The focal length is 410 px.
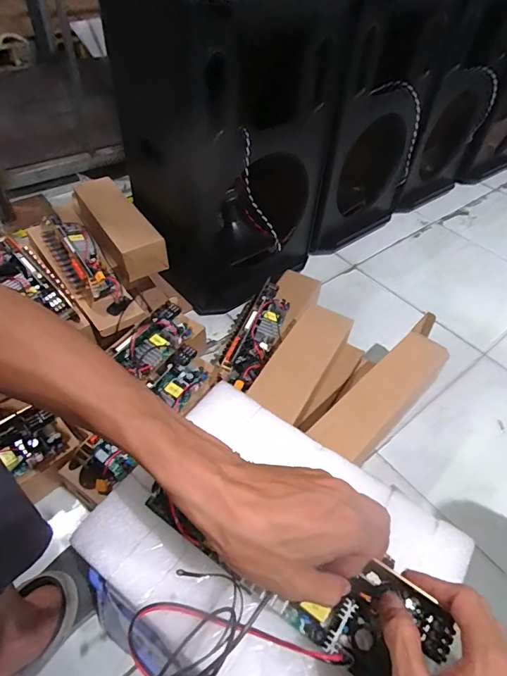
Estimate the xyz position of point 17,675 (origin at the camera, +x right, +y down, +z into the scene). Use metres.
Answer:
(-0.288, 0.413, 0.507)

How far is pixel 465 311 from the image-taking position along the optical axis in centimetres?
104.0

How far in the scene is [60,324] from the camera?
292mm

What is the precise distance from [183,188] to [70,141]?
2.531 feet

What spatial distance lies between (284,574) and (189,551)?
0.461ft

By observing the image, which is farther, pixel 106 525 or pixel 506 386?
pixel 506 386

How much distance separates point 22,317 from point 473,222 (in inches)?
55.58

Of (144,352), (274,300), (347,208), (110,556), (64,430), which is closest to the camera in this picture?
(110,556)

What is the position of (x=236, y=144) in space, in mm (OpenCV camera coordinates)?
(-30, -354, 756)

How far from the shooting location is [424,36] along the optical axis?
0.931m

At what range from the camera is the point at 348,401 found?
2.109 feet

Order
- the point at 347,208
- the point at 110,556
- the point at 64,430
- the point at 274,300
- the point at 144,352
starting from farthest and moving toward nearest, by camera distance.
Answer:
the point at 347,208
the point at 274,300
the point at 144,352
the point at 64,430
the point at 110,556

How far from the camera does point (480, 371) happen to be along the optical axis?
36.11 inches

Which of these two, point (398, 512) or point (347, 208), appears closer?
point (398, 512)

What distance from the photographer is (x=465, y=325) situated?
100.8cm

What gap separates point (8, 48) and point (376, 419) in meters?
2.091

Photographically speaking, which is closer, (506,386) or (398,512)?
(398,512)

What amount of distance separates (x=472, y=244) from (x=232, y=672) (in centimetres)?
127.3

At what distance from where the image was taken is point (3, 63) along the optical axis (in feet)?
5.779

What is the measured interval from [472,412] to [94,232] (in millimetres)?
970

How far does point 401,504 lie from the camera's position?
1.263ft

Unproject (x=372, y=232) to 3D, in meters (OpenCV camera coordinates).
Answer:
(0.353, -0.313, 1.234)

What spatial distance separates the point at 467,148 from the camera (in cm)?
132.0
